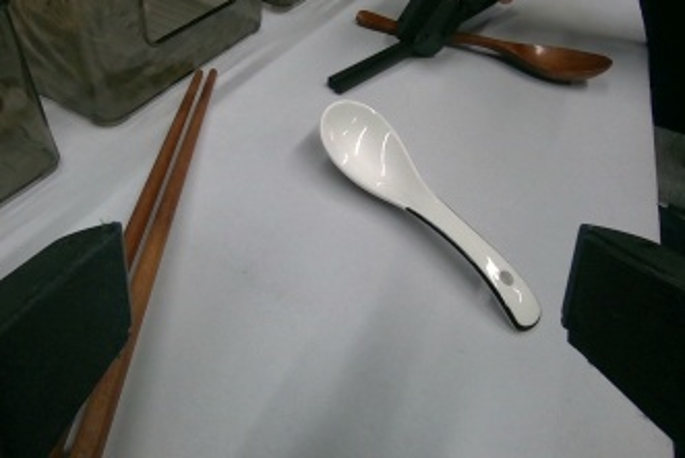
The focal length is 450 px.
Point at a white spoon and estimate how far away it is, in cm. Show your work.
Location: (369, 154)
Opposite edges: (327, 109), (536, 318)
Apparent size = sqrt((536 - 327)^2 + (318 - 109)^2) = 296 px
Actual size: about 13.2 cm
Distance from the camera = focal length * actual size / apparent size = 450 * 13.2 / 296 = 20.1 cm
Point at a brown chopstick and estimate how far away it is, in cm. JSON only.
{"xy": [87, 436], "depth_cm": 12.3}
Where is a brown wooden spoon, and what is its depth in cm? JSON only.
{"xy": [553, 63], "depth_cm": 31.3}
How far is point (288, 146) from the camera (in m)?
0.24
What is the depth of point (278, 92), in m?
0.27
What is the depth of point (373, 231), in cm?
20.6
